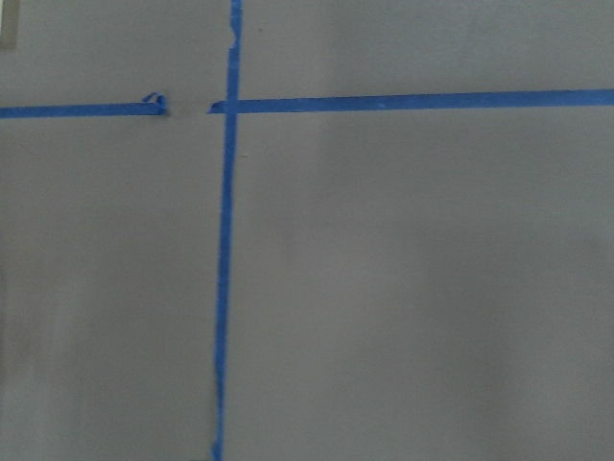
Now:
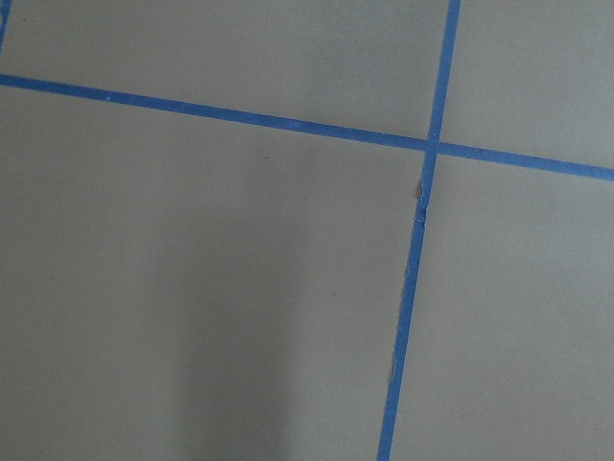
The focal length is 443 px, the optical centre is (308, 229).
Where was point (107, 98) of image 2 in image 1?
[380, 107]
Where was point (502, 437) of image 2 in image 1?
out of view
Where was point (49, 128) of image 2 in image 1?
[313, 156]
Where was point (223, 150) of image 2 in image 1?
[551, 149]
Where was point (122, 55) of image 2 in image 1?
[390, 49]
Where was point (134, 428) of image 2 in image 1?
out of view
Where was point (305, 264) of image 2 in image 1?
out of view
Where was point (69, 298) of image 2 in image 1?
[370, 364]
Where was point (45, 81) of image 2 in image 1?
[299, 100]
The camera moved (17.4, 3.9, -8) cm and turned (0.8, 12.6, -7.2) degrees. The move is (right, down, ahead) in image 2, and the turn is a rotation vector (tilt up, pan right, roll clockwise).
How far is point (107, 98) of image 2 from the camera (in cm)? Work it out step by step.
Match in image 1: (380, 107)
Lens distortion: small
With the camera's turn undone = (380, 107) rotated by (-0.8, -12.6, 7.2) degrees = (296, 119)
Parallax in x = 296 - 107 = 189 px
Pixels from centre = 296 - 308 = -12 px
Depth = (focal length × move right - pixels from centre × move ahead) / parallax = (443 × 17.4 - (-12) × (-8)) / 189 = (7708.2 - 96) / 189 = 7612.2 / 189 = 40.3 cm
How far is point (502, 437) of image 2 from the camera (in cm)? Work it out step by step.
Match in image 1: out of view, so can't triangulate
Estimated depth ≈ 38.0 cm
